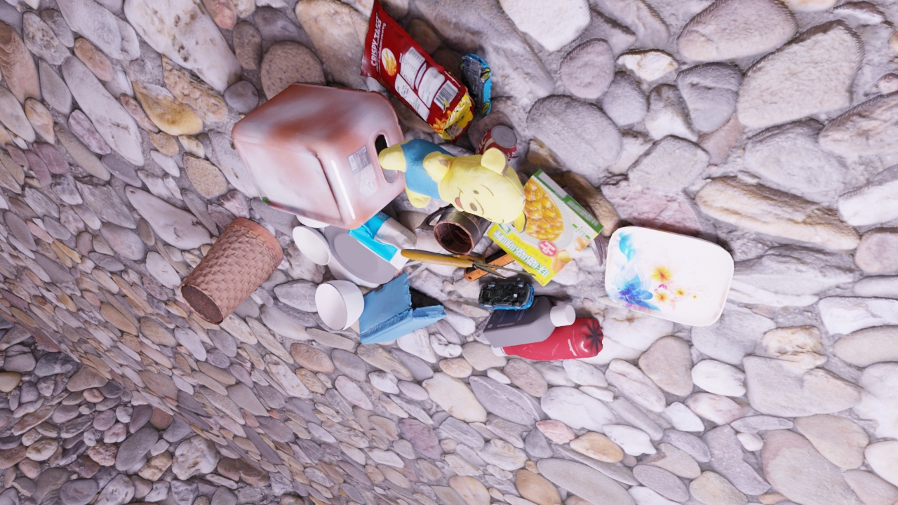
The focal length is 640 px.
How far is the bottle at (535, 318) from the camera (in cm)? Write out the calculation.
Edge pixels: (485, 337), (572, 307)
True size: about 17.2 cm
Apparent size = sqrt((572 - 485)^2 + (337 - 307)^2) = 92 px
Depth = focal length * true size / apparent size = 640 * 17.2 / 92 = 119.7 cm
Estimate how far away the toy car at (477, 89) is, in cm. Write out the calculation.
Edge pixels: (474, 54), (479, 119)
True size: about 9.4 cm
Apparent size = sqrt((479 - 474)^2 + (119 - 54)^2) = 65 px
Depth = focal length * true size / apparent size = 640 * 9.4 / 65 = 92.6 cm
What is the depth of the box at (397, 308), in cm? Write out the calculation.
Edge pixels: (360, 341), (442, 305)
True size: about 19.9 cm
Apparent size = sqrt((442 - 360)^2 + (341 - 305)^2) = 90 px
Depth = focal length * true size / apparent size = 640 * 19.9 / 90 = 141.5 cm
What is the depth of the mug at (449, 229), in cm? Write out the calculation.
Edge pixels: (426, 217), (471, 251)
True size: about 9.6 cm
Apparent size = sqrt((471 - 426)^2 + (251 - 217)^2) = 56 px
Depth = focal length * true size / apparent size = 640 * 9.6 / 56 = 109.7 cm
